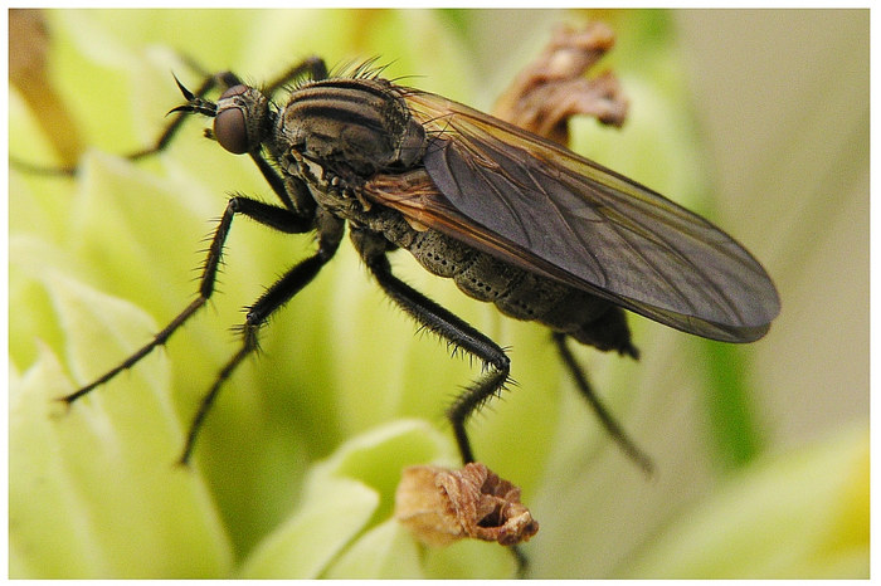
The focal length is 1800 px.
Say the depth of the fly. Use centimetres. No need to be exact. Write numbers in words.
Four centimetres.

